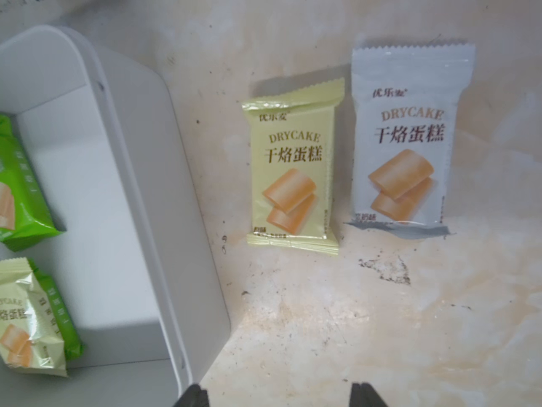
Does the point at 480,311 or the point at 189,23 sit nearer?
the point at 480,311

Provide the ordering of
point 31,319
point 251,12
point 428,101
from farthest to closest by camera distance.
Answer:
point 31,319, point 251,12, point 428,101

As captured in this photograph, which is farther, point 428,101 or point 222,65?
point 222,65

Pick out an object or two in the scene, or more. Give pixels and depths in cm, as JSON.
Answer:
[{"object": "pale yellow packet", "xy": [17, 314], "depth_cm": 19.2}]

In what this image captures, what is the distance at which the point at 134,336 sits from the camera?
0.21 metres

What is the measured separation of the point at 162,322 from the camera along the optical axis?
0.13 m

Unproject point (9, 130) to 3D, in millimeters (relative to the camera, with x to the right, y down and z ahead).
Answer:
(-174, -45, 198)

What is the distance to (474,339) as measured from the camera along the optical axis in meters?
0.15

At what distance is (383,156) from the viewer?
0.14 metres

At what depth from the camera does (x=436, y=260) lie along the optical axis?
0.15m

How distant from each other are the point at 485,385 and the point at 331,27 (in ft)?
0.67

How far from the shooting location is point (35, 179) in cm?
20.9

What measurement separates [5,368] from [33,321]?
0.181 feet

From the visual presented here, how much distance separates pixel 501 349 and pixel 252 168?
16.8 cm

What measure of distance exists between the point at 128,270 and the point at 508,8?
25.4cm

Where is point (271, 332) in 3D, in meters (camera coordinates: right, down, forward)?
(0.000, 0.081, 0.184)

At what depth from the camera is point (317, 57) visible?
0.509 ft

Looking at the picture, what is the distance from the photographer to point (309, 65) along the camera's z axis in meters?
0.16
